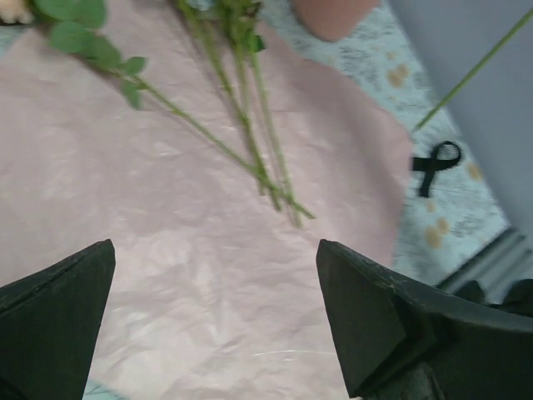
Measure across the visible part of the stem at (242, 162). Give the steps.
True size ≈ 28.9 cm
Endpoints: (132, 75), (313, 218)
Apparent size = sqrt((313 - 132)^2 + (218 - 75)^2) = 231 px
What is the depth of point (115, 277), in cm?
35.6
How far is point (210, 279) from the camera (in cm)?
39.7
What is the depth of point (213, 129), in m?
0.455
